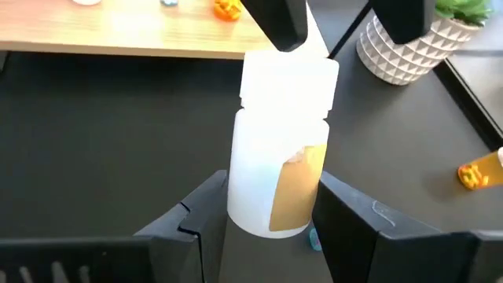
What width must the gripper clear to close on the white bottle near (288, 81)? Give it in inches.

1.2in.

How far is the white bottle near (288, 81) from me, looking through this camera? Give it in inches.

2.9in.

Which object, the orange bottle near (229, 16) or the yellow label near (302, 167), has more distance to the camera?

The orange bottle.

